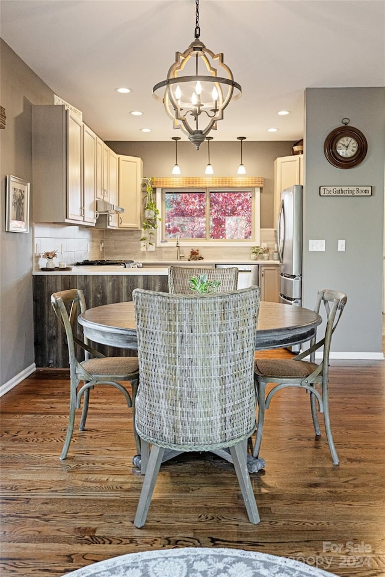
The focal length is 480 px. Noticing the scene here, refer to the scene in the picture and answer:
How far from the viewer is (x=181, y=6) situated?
119 inches

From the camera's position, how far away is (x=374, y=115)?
15.2ft

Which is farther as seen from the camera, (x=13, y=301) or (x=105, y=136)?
(x=105, y=136)

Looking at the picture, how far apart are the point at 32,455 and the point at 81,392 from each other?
1.46ft

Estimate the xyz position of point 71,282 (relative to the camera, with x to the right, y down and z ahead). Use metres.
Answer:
(-1.09, -0.06, 4.34)

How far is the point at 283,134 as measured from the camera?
256 inches

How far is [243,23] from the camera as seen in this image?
10.7ft

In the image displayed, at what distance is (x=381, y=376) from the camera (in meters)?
4.16

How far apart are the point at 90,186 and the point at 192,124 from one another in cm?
186

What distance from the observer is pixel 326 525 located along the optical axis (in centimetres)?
193

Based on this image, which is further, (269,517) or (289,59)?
(289,59)

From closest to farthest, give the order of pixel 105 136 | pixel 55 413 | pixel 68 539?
pixel 68 539 → pixel 55 413 → pixel 105 136

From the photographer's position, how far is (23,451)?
2.61m

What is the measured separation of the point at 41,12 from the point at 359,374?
370 cm

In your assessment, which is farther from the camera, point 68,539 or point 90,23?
point 90,23

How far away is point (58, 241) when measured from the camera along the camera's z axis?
4.96 m

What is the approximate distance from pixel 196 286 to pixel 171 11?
1.89m

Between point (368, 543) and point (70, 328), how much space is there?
1.62 m

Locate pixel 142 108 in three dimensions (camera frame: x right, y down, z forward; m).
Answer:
(-0.54, -1.96, 5.23)

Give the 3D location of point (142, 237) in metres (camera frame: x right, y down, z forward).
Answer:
(-0.74, -0.76, 7.09)

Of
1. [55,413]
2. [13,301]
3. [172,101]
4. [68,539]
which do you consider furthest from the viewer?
[13,301]

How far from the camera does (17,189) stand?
12.4 feet

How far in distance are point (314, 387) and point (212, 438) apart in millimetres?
918
